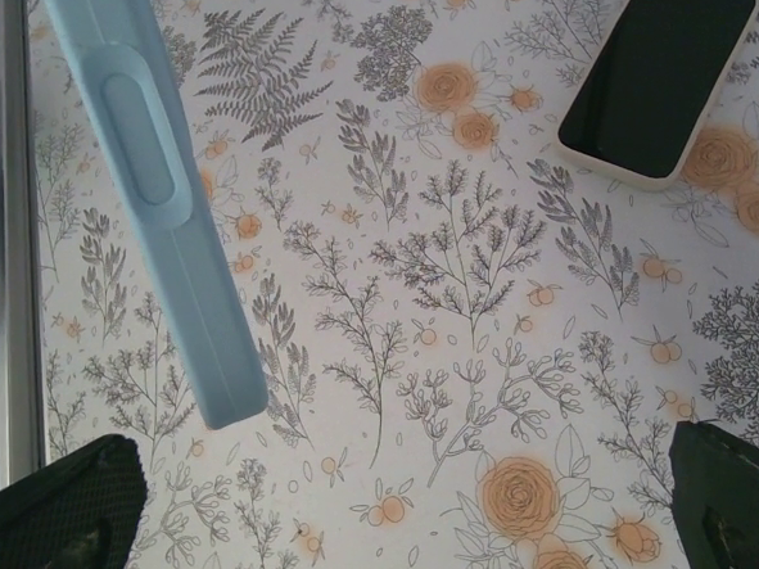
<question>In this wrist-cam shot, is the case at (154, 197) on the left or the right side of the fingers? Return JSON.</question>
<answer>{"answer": "left"}</answer>
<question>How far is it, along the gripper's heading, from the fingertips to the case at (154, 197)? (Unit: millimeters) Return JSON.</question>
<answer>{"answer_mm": 9}</answer>
